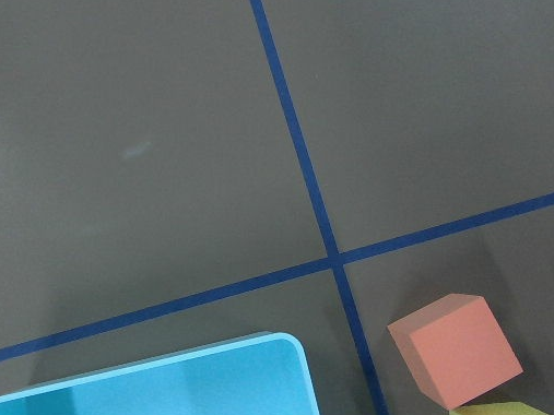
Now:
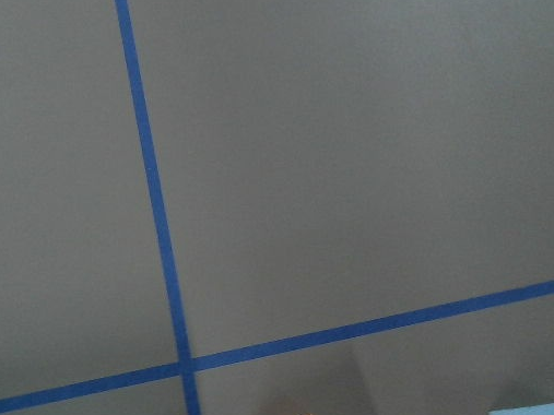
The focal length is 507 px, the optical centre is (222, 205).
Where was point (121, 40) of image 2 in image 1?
out of view
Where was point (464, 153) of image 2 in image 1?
out of view
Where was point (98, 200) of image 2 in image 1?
[243, 124]
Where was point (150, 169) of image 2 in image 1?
[285, 95]
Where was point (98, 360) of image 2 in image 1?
[258, 261]
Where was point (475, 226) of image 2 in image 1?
out of view
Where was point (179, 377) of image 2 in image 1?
[330, 270]
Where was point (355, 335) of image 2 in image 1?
[483, 223]
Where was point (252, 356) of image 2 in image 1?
[393, 247]
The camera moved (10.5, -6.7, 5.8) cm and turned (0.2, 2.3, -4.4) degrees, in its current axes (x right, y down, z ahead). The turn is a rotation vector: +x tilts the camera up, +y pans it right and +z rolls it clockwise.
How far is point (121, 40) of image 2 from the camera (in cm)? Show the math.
In image 1: out of view, so can't triangulate
Depth by eye ≈ 42.4 cm
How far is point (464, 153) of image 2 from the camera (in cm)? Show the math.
In image 1: out of view, so can't triangulate
Depth by eye ≈ 41.4 cm
